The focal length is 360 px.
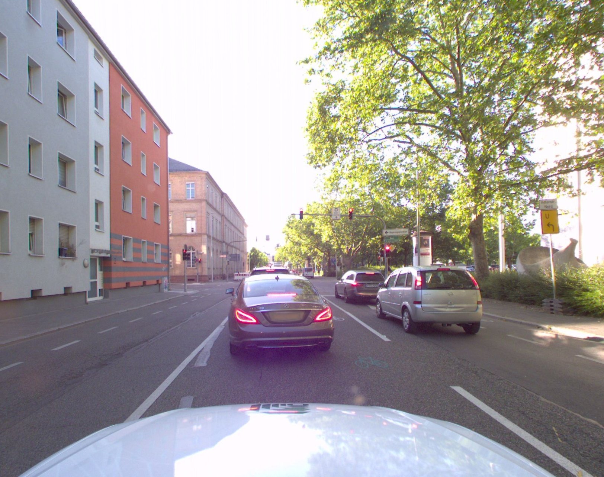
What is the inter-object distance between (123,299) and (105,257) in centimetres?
246

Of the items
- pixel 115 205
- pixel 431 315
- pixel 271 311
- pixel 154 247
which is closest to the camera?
pixel 271 311

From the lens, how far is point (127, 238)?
20.2m

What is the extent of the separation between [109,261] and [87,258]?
2.35m

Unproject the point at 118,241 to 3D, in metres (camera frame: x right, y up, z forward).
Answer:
(-9.84, -0.17, 18.47)

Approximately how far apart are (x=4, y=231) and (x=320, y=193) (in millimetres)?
40143

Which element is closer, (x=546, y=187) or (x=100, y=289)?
(x=100, y=289)

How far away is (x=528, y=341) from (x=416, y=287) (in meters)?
2.40

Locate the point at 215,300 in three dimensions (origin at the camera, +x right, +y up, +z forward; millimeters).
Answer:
(-4647, -3234, 18534)

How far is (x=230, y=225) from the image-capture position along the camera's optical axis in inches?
2559

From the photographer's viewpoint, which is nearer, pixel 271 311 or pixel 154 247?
pixel 271 311

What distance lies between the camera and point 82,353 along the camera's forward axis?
6.52 metres

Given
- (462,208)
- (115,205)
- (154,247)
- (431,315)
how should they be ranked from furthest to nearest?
(154,247) > (115,205) > (462,208) > (431,315)

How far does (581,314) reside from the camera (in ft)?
36.0

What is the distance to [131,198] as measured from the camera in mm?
20408

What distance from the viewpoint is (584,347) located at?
7.29 metres

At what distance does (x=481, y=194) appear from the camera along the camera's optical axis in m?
17.7

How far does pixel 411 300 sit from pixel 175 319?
7.31m

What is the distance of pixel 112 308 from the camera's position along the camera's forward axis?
14.5 meters

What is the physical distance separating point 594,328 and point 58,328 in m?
13.7

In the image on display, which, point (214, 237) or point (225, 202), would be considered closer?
point (214, 237)

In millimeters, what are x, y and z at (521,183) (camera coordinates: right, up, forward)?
(10139, 2447, 18051)

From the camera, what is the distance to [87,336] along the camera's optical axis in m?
8.40
